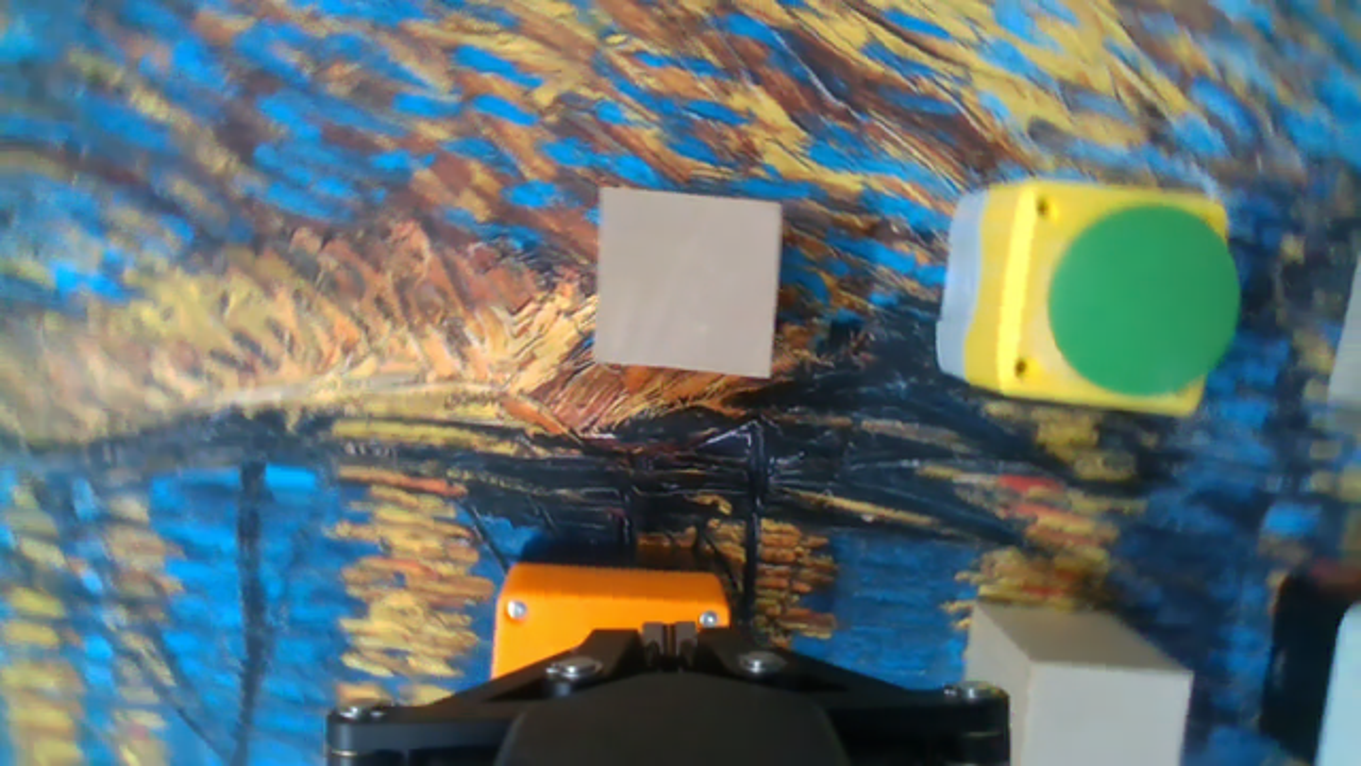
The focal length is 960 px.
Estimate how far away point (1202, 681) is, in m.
0.40
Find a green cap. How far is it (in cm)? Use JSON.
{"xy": [1145, 275], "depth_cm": 29.7}
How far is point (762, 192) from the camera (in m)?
0.37
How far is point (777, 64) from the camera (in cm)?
36.6
